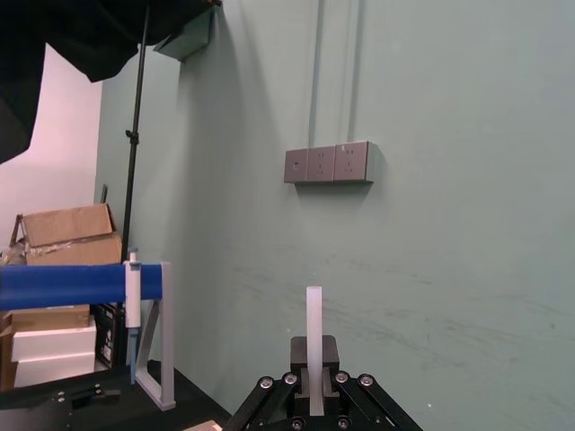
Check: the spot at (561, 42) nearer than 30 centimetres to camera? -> no
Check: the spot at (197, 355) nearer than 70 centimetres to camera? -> no
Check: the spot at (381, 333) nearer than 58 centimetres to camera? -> no
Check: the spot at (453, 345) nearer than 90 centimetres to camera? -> yes
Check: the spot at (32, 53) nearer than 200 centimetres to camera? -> yes
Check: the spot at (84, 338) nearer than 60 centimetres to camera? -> no
